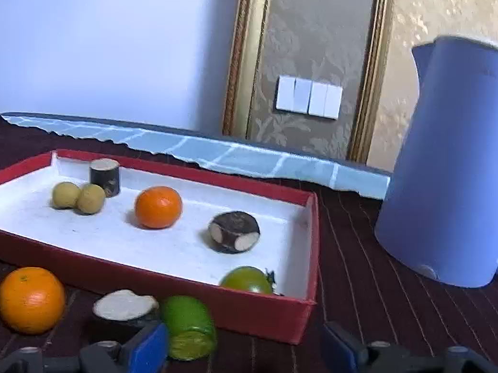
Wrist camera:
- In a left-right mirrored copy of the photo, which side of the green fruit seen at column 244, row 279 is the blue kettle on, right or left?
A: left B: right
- A: left
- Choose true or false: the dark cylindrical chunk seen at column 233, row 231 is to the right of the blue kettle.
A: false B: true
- A: false
